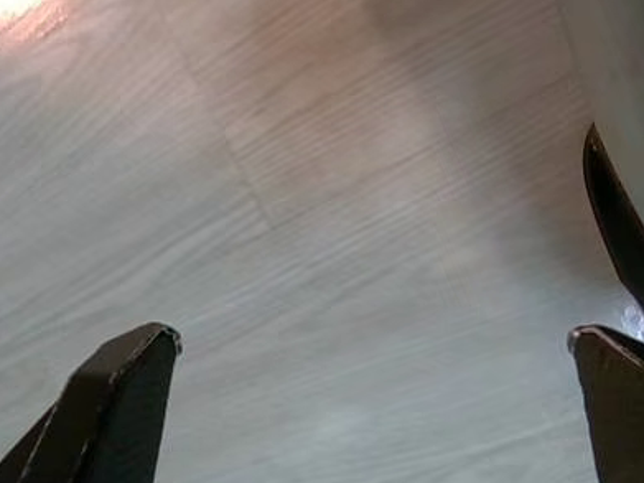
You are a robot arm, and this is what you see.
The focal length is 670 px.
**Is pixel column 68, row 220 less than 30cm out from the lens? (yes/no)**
No.

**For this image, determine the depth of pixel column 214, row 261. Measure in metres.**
Around 0.549m.

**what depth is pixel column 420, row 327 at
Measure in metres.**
Around 0.523m.

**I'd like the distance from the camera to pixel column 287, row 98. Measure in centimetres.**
Around 50.2cm.

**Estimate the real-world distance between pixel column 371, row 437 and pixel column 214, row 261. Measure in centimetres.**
Around 19.7cm.

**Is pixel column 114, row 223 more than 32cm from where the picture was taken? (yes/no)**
Yes.

